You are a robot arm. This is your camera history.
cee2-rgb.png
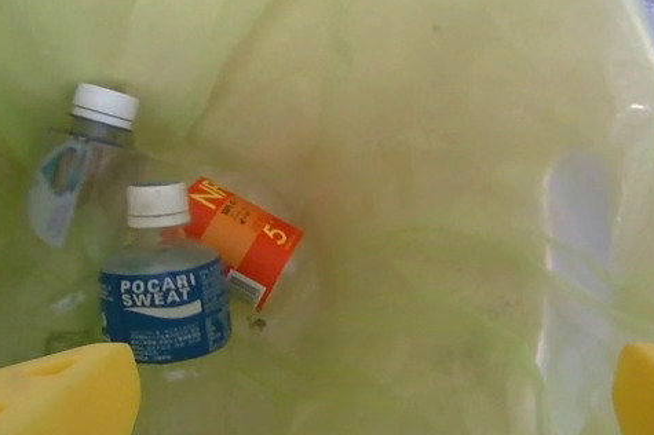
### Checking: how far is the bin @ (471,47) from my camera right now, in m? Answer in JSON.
{"result_m": 0.196}

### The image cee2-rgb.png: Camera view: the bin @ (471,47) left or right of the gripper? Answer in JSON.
{"result": "right"}

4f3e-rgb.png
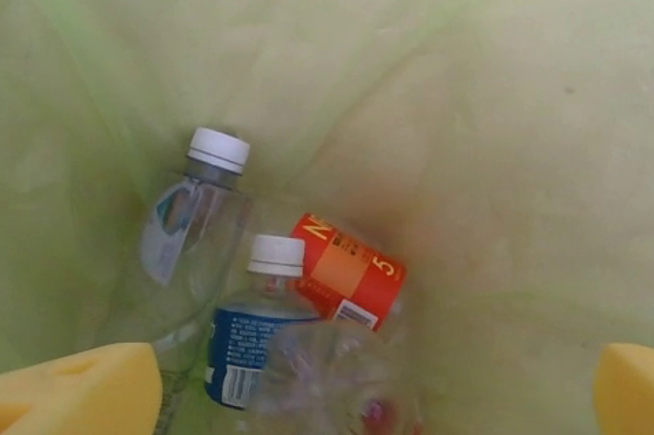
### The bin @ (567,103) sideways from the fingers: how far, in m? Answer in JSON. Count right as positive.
{"right_m": 0.074}

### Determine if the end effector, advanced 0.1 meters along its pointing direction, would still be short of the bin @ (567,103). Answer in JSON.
{"result": true}

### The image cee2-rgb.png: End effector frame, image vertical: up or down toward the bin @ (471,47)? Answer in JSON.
{"result": "up"}

